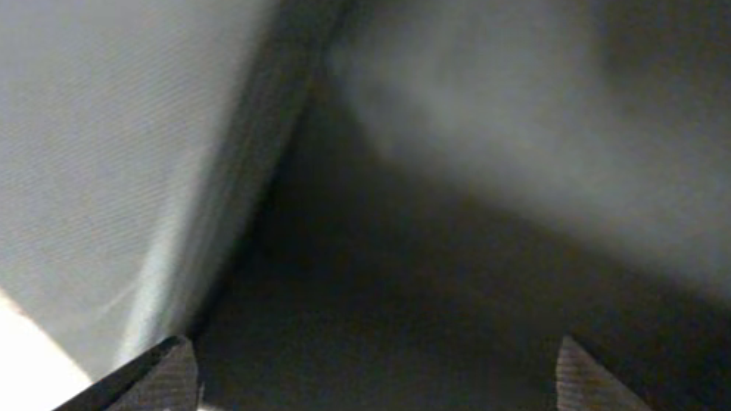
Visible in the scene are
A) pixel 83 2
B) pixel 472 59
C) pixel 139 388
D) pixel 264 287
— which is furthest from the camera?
pixel 264 287

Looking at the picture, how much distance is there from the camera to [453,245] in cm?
17.3

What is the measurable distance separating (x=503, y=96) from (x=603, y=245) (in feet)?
0.22

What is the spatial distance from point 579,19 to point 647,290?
0.10m

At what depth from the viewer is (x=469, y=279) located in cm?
17.7

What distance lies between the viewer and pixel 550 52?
0.15 meters

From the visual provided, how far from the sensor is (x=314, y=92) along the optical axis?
157 millimetres

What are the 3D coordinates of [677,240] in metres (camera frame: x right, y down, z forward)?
(0.113, 0.013, 0.171)

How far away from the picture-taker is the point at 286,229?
172mm

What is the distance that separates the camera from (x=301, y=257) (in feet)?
0.58

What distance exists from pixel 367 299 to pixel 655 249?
10.7 cm

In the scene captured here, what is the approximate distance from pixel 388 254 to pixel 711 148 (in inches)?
4.59

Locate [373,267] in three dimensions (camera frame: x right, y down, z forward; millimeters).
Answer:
(3, 23, 176)

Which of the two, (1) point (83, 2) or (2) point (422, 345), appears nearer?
(1) point (83, 2)

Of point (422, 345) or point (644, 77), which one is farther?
point (422, 345)

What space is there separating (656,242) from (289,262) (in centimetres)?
13.3

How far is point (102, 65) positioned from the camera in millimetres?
114

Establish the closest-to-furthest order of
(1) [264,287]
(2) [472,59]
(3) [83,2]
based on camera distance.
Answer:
(3) [83,2] → (2) [472,59] → (1) [264,287]

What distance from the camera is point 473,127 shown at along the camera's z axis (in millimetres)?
159

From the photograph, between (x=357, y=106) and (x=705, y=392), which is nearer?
(x=357, y=106)

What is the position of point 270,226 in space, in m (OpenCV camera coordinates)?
(-0.034, 0.007, 0.172)

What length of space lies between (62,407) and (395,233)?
0.12 metres

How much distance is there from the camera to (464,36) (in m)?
0.15
